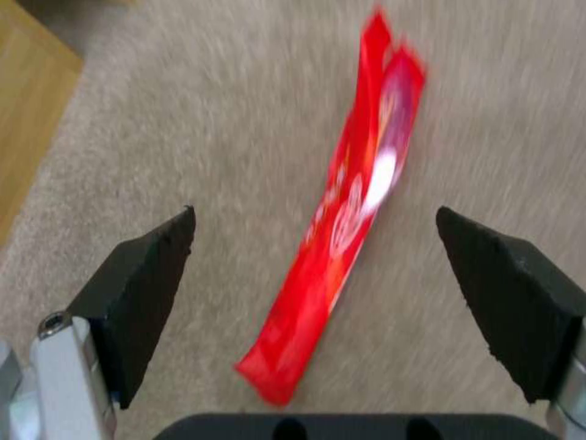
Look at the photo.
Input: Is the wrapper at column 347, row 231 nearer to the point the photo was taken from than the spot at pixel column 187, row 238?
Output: No
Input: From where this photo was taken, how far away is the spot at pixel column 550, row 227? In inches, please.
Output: 8
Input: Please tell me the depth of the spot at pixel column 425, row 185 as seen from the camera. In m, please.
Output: 0.23
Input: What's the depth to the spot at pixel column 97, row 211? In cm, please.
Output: 36
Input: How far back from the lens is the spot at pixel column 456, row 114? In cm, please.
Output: 24
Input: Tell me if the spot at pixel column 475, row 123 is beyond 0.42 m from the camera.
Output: No
